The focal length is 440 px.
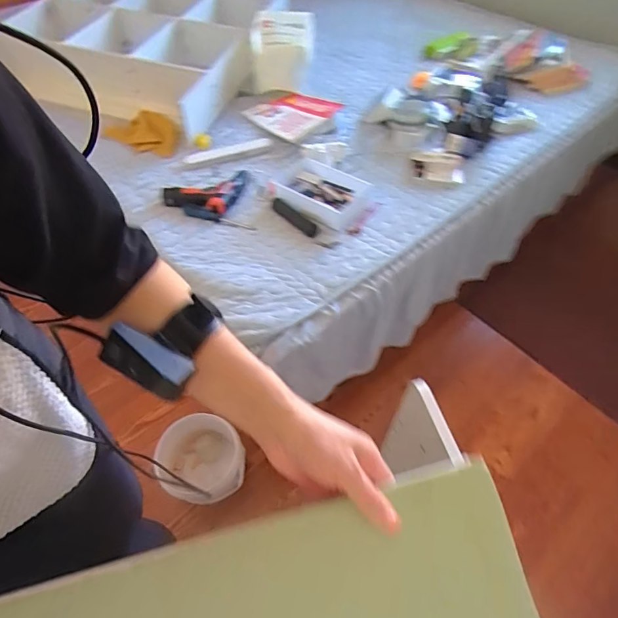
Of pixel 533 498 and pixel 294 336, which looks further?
pixel 533 498

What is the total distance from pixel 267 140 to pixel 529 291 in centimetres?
93.3

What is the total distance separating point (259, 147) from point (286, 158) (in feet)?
0.36

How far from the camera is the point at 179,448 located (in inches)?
45.29

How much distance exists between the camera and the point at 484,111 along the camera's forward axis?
4.022ft

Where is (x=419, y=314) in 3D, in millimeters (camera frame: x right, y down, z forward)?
(327, 16, 1305)

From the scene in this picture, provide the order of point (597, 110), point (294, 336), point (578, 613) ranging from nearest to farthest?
1. point (294, 336)
2. point (578, 613)
3. point (597, 110)

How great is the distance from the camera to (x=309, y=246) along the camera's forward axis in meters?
1.04

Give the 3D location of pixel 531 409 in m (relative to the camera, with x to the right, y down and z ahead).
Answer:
(0.629, 0.284, 1.246)

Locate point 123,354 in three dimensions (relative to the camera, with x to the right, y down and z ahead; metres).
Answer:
(-0.137, 0.034, 0.325)

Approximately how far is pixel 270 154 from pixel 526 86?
869 mm

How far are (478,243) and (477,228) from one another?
81 millimetres

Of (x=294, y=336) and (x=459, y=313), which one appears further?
(x=459, y=313)

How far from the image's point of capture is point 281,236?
1.06 metres

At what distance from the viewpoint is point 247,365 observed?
35.6cm

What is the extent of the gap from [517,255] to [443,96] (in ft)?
1.86

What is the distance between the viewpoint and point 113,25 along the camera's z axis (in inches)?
62.92

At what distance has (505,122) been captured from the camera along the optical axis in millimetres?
1297

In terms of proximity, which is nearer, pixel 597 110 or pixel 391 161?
pixel 391 161

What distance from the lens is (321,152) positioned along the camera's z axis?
1193 mm

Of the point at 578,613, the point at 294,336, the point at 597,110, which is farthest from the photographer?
the point at 597,110

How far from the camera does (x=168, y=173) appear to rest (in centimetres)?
127.1

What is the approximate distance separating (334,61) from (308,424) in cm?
160.5
